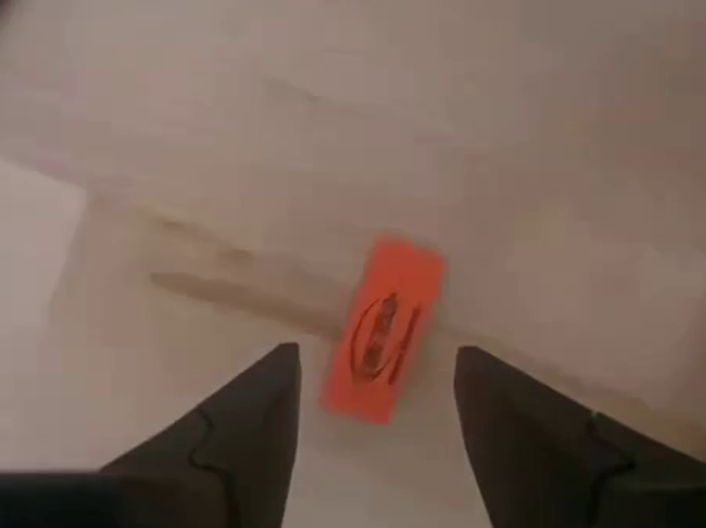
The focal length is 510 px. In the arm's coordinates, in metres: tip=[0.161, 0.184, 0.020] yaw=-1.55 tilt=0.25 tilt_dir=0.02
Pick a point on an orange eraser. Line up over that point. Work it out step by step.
Orange eraser: pixel (382, 327)
Where the gripper would land: (373, 327)
Error right in the image ≈ 0.003 m
Error up in the image ≈ 0.000 m
Image right, in the arm's axes = (cos(yaw), sin(yaw)) = (cos(-1.55), sin(-1.55)) = (0.021, -1.000)
Image up, in the arm's axes = (-sin(yaw), cos(yaw)) = (1.000, 0.021)
Move = error right × image right + error up × image up = 0.003 × (0.021, -1.000) + 0.000 × (1.000, 0.021) = (0.000, -0.003) m
Target = tip + move = (0.161, 0.184) + (0.000, -0.003) = (0.161, 0.181) m
Length of the move = √(0.000² + (-0.003)²) = 0.003 m
Lined up before moving (within 0.02 m)? 0.003 < 0.02, so yes
